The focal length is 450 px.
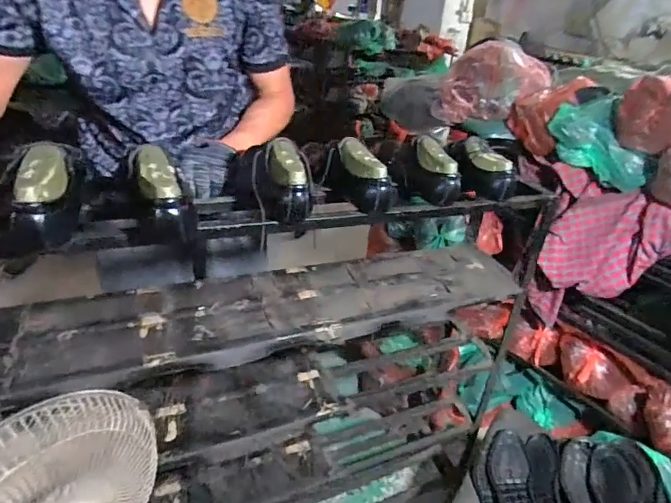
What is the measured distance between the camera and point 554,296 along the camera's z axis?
4.225 ft

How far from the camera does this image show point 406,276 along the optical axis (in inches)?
40.13

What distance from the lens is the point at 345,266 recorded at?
1.024 meters

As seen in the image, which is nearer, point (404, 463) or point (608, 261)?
point (608, 261)

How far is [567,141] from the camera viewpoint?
1.135 metres

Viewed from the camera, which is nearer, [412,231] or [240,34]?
[240,34]

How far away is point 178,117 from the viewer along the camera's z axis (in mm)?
881

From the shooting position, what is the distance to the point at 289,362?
1.077 meters

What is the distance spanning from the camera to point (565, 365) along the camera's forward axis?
142.1 centimetres

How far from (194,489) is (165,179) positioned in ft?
2.478

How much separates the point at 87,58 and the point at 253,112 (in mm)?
301

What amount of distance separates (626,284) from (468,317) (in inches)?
22.33

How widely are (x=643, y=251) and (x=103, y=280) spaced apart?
126.7cm

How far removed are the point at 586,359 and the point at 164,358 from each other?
118.0 cm

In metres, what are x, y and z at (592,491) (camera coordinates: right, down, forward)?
(0.535, 0.499, 0.886)

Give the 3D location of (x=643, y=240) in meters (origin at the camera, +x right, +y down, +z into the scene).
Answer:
(0.766, -0.026, 1.051)

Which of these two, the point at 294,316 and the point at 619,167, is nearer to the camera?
the point at 294,316

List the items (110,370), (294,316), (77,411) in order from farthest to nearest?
(294,316) > (110,370) > (77,411)

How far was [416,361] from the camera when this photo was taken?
1539mm

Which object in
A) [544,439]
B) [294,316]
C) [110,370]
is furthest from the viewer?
[544,439]

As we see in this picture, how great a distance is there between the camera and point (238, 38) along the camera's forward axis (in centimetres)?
86.8

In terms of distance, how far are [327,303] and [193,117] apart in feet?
1.476

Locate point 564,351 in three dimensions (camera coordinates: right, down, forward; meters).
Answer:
(0.749, 0.326, 1.399)
